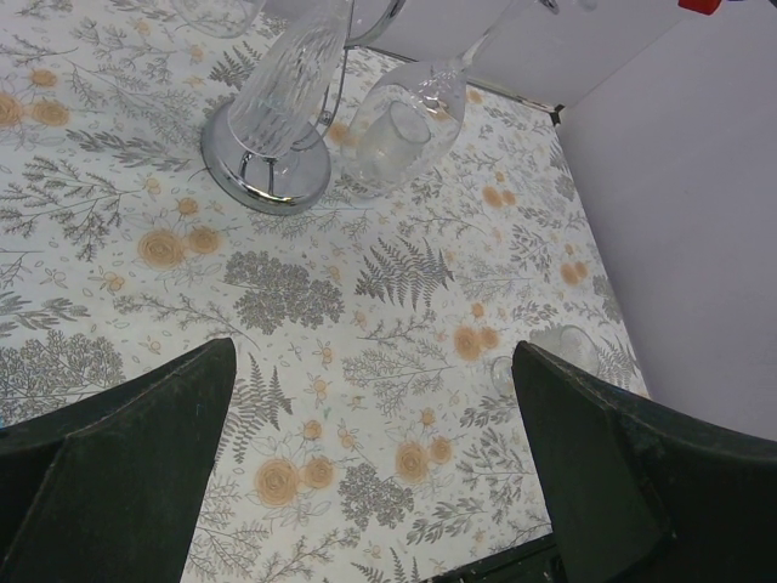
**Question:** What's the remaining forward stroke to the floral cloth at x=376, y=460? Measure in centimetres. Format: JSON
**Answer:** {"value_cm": 9.6}

